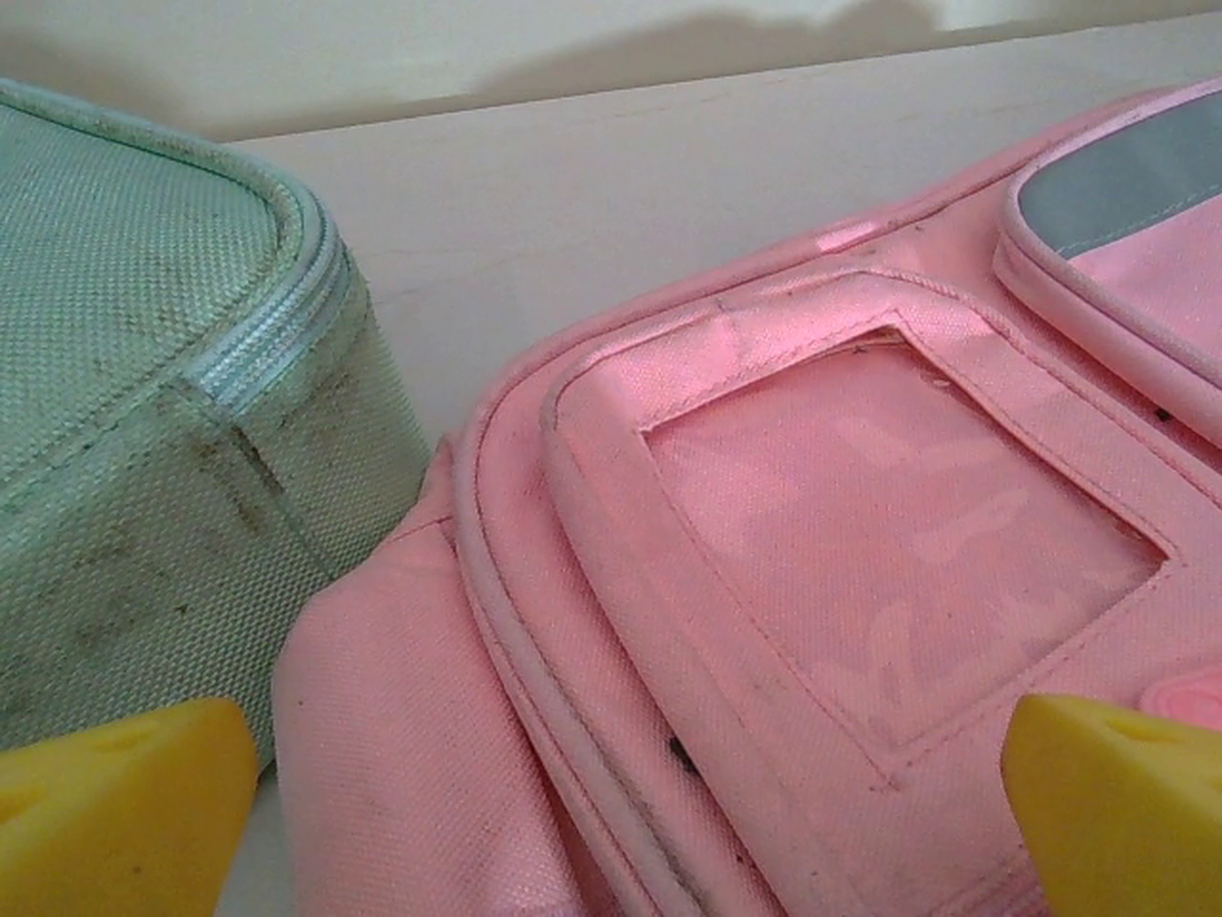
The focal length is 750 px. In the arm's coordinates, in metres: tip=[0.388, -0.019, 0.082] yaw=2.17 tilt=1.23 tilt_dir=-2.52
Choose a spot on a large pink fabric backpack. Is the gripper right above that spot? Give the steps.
Large pink fabric backpack: pixel (707, 621)
Where the gripper would land: (639, 795)
Error right in the image ≈ 0.012 m
Error up in the image ≈ 0.028 m
Image right, in the arm's axes = (cos(yaw), sin(yaw)) = (cos(2.17), sin(2.17)) = (-0.564, 0.826)
Image up, in the arm's axes = (-sin(yaw), cos(yaw)) = (-0.826, -0.564)
Move = error right × image right + error up × image up = 0.012 × (-0.564, 0.826) + 0.028 × (-0.826, -0.564) = (-0.030, -0.006) m
Target = tip + move = (0.388, -0.019) + (-0.030, -0.006) = (0.358, -0.025) m
Distance to move = √((-0.030)² + (-0.006)²) = 0.031 m
Lined up (within 0.02 m)? 0.031 ≥ 0.02, so no
